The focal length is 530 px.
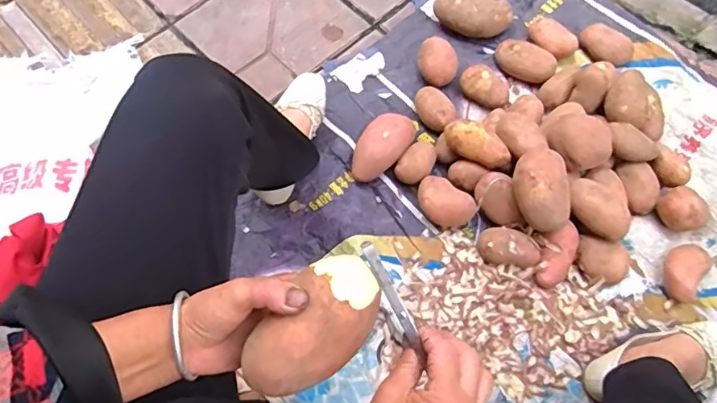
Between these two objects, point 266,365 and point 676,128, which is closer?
point 266,365

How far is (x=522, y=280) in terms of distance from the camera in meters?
0.840

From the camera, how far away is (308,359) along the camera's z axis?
0.383 m

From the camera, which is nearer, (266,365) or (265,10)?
(266,365)

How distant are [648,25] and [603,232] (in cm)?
49.0

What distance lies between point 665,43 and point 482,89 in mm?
385

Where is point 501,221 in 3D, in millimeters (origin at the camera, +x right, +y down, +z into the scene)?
(233, 32, 867)

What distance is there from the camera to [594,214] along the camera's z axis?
81.0 cm

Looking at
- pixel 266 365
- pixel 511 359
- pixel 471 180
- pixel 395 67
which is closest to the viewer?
pixel 266 365

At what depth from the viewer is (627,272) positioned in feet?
2.716

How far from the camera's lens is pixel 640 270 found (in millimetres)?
842

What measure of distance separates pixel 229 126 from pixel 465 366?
0.292 m

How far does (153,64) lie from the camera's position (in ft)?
1.649

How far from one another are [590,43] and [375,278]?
2.597ft

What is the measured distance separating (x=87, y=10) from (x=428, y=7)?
2.317 ft

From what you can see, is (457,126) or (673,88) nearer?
(457,126)

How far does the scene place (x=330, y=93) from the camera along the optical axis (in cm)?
101.5

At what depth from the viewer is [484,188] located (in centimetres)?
87.0

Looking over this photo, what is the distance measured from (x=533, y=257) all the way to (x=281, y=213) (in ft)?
1.386

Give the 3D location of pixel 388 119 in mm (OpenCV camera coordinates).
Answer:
(52, -141, 919)

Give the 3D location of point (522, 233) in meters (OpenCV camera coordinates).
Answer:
(0.261, 0.051, 0.848)

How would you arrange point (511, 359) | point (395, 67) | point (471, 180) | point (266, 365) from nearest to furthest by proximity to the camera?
point (266, 365) < point (511, 359) < point (471, 180) < point (395, 67)

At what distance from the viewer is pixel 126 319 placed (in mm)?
402
